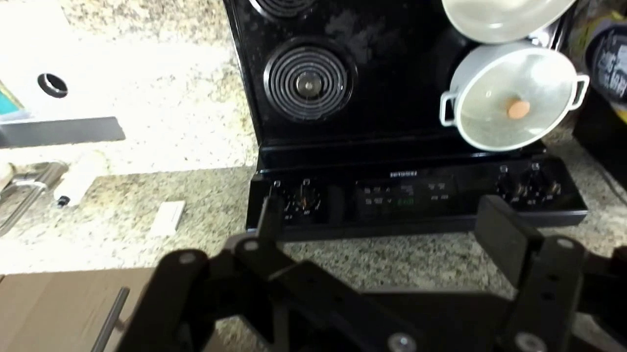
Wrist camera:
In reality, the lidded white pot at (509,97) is 24.1 centimeters wide.
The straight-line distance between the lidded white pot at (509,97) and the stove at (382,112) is 29.1 centimeters.
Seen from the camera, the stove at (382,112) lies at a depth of 93.9 centimeters.
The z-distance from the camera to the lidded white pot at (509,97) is 79.4 centimeters.
